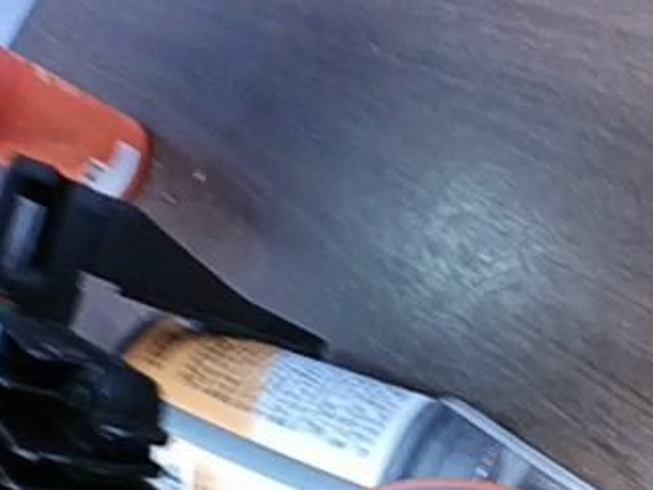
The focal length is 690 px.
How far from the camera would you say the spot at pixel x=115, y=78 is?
In camera coordinates, the spot at pixel x=115, y=78 has a depth of 0.421 m.
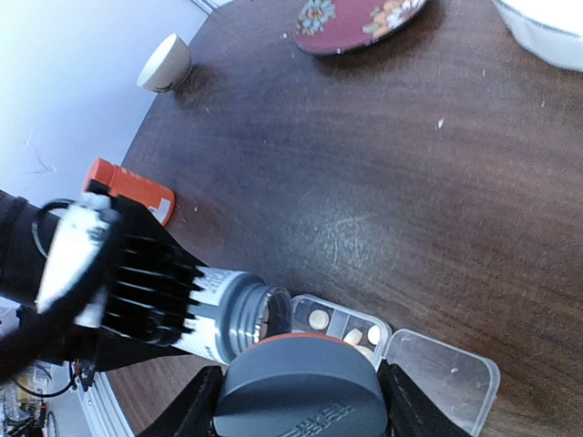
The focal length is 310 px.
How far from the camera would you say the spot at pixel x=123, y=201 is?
In camera coordinates, the spot at pixel x=123, y=201 has a depth of 0.152 m.
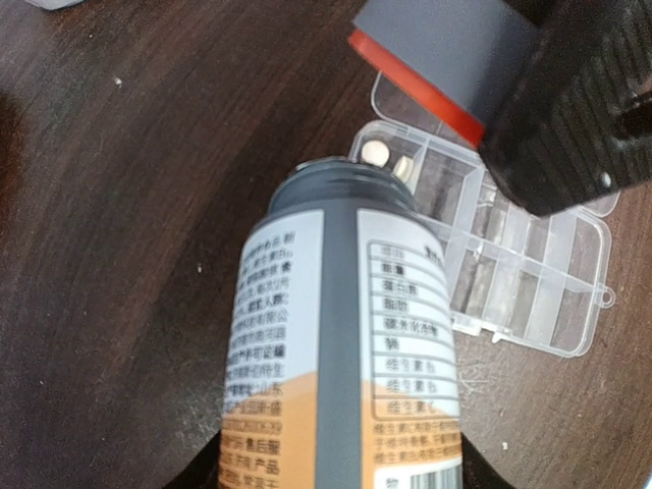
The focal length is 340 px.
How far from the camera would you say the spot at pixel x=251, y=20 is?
In camera coordinates, the spot at pixel x=251, y=20 has a depth of 0.147 m.
